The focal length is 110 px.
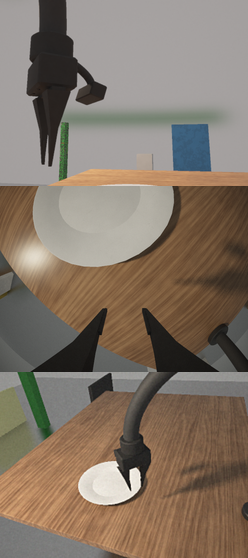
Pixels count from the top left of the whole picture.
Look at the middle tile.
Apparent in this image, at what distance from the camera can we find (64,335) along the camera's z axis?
1.365 m

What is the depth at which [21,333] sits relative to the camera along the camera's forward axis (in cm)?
143.2

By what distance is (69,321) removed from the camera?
0.748 feet

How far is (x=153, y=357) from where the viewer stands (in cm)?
27.8

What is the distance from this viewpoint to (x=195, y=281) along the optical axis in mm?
205

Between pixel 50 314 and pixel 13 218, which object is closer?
pixel 13 218

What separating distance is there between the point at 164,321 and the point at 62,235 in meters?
0.274

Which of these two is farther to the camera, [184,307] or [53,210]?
[184,307]

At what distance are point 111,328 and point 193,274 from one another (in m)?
0.212

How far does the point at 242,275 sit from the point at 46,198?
21.30 inches

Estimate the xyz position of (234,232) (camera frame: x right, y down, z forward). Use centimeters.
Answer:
(28.7, -12.1, 16.8)

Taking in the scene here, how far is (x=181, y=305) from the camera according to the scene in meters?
0.221

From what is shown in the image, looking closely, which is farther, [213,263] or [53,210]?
[213,263]

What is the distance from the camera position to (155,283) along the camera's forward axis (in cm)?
20.4

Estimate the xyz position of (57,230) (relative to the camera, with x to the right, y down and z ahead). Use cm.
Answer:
(-11.7, -8.7, 16.0)

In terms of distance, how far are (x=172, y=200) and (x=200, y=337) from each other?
0.375m

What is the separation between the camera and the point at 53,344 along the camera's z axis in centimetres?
145.5
